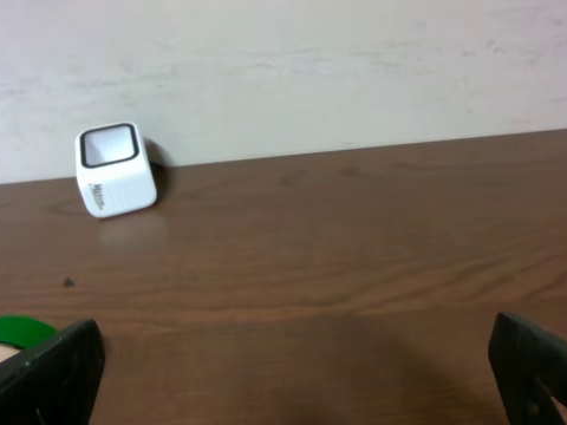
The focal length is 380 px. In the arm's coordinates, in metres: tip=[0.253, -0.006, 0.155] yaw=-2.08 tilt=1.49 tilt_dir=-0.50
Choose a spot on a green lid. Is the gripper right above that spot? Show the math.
Green lid: pixel (19, 331)
Spot straight below the gripper: below the picture
Error right in the picture ≈ -0.190 m
Error up in the picture ≈ 0.111 m
Picture right, in the arm's axes = (cos(yaw), sin(yaw)) = (cos(-2.08), sin(-2.08)) = (-0.487, -0.873)
Picture up, in the arm's axes = (-sin(yaw), cos(yaw)) = (0.873, -0.487)
Move = error right × picture right + error up × picture up = -0.190 × (-0.487, -0.873) + 0.111 × (0.873, -0.487) = (0.189, 0.112) m
Target = tip + move = (0.253, -0.006) + (0.189, 0.112) = (0.442, 0.106) m
Distance to move = √(0.189² + 0.112²) = 0.220 m
Lined up (within 0.02 m)? 0.220 ≥ 0.02, so no
